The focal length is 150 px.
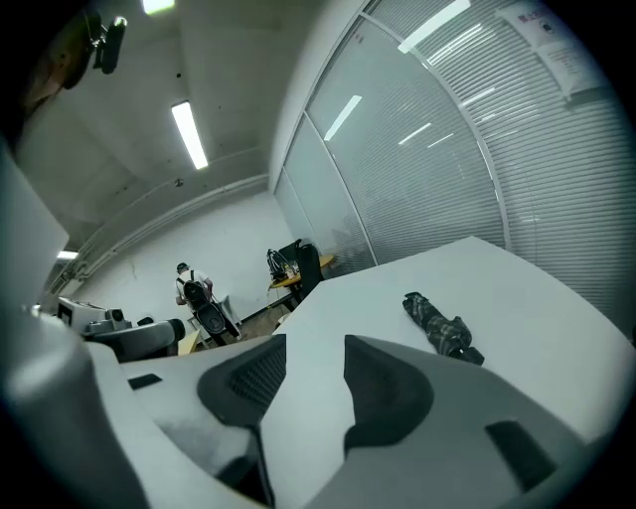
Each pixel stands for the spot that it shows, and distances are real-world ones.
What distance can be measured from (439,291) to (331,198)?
144.3 centimetres

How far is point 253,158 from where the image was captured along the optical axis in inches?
103.38

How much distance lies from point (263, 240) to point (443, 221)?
9.751 ft

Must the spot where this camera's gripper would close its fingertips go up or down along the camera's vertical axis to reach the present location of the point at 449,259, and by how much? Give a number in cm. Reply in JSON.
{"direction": "up", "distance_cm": 3.8}

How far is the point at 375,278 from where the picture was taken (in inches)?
28.09

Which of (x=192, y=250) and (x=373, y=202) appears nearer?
(x=373, y=202)

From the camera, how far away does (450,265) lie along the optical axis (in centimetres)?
47.6

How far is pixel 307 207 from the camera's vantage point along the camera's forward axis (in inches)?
83.01

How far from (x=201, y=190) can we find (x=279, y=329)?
10.954ft

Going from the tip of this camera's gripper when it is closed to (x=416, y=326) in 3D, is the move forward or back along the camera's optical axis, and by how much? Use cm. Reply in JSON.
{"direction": "forward", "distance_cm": 21.9}

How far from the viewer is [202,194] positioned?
8.270ft

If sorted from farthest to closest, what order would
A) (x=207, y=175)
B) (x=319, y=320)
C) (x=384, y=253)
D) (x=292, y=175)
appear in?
(x=207, y=175), (x=292, y=175), (x=384, y=253), (x=319, y=320)

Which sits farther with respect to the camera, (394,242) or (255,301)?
(255,301)

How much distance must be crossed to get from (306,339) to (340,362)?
0.189 meters

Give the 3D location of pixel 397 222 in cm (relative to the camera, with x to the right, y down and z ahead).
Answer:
(60.5, -26.3, 106.8)

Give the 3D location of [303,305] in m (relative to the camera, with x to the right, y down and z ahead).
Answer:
(-0.083, 0.273, 0.802)

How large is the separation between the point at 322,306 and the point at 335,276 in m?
1.661

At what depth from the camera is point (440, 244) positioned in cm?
83.6

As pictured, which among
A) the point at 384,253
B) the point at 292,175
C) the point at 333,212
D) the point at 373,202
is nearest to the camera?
the point at 373,202

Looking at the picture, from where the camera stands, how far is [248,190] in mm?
2934

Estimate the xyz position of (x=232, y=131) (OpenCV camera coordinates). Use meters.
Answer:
(-1.447, -2.086, 1.878)

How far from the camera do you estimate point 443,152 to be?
0.579 m

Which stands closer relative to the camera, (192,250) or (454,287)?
(454,287)

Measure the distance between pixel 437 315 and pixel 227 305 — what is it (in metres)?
3.296

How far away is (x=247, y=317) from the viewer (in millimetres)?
2876

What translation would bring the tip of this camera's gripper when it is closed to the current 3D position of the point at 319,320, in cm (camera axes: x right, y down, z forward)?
(1.1, 21.0, 47.8)

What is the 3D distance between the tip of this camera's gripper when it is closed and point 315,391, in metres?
0.310
